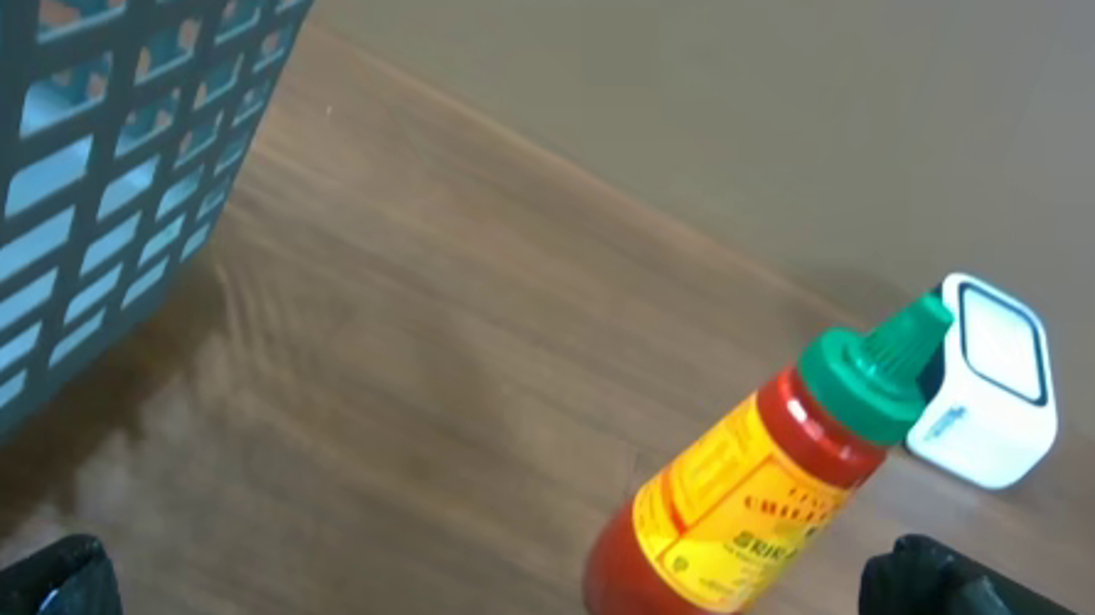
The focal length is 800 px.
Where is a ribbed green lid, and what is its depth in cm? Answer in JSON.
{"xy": [860, 370], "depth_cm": 25.3}
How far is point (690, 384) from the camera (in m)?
0.49
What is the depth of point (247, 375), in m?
0.35
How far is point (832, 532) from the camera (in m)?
0.44
